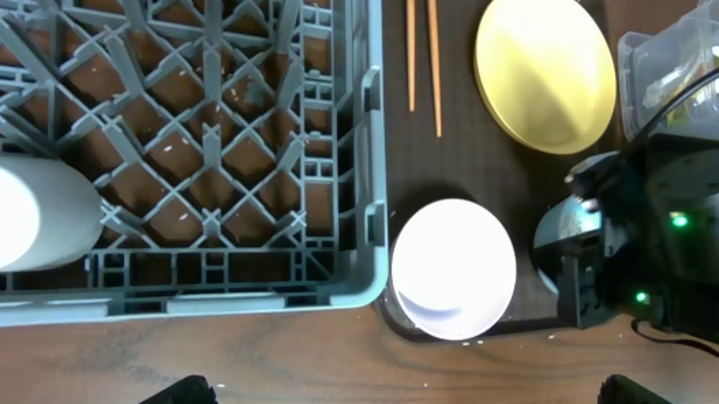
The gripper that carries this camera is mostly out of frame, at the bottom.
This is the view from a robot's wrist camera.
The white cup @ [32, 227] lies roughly 9.2 inches from the fingertips.
